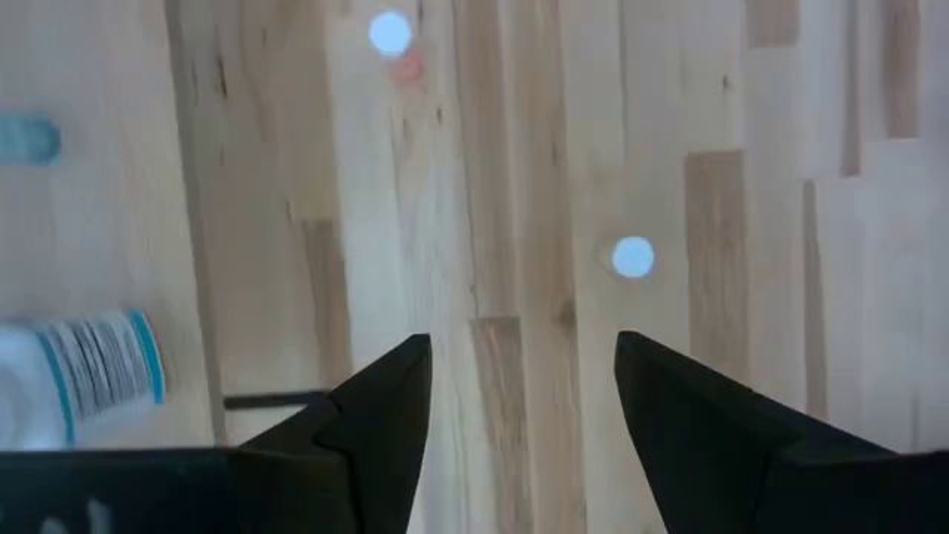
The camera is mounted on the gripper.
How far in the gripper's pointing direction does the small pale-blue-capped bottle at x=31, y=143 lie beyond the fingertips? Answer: Roughly 11.5 cm.
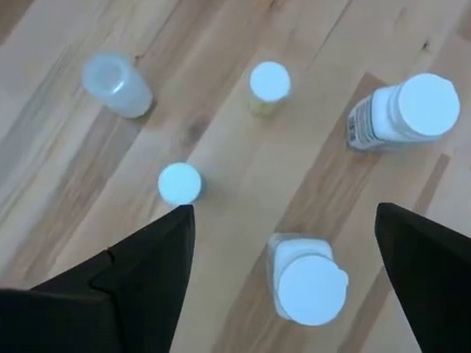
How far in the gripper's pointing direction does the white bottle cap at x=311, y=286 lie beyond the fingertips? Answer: Roughly 6.5 cm.
